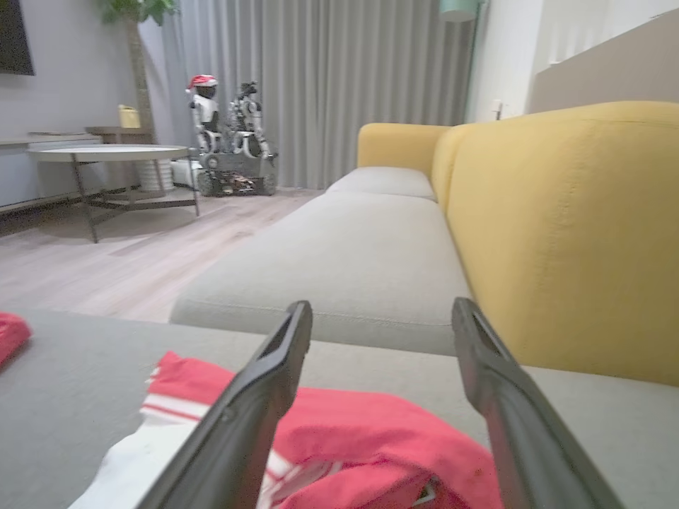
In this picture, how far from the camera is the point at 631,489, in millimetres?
Approximately 221 mm.
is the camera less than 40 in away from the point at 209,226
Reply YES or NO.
NO.
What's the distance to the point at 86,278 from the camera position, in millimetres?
Roughly 1528 mm.
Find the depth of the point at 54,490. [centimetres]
The camera is 23.7 cm from the point at 54,490.
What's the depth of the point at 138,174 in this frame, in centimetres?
Approximately 339.3 cm.
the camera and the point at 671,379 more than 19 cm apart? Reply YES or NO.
YES.
